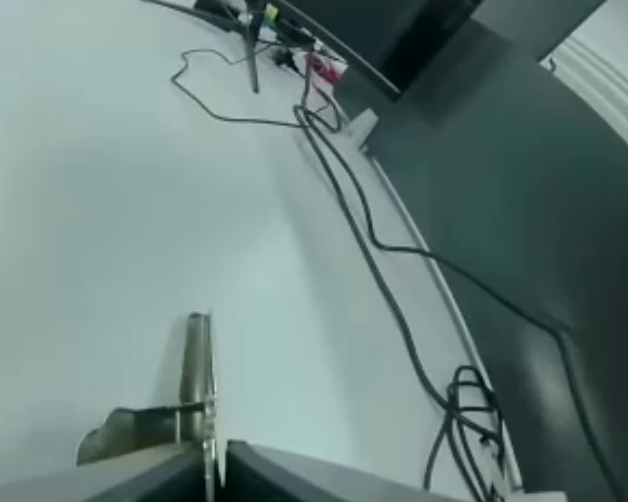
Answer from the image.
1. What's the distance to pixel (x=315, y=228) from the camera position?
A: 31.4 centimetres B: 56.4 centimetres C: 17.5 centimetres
A: 31.4 centimetres
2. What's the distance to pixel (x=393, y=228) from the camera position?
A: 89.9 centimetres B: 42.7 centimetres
B: 42.7 centimetres
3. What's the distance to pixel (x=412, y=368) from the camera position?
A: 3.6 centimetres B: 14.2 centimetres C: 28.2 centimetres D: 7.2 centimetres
C: 28.2 centimetres
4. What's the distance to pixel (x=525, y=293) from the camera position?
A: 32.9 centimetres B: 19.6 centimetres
A: 32.9 centimetres
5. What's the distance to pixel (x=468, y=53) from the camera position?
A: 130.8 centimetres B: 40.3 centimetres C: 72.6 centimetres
B: 40.3 centimetres
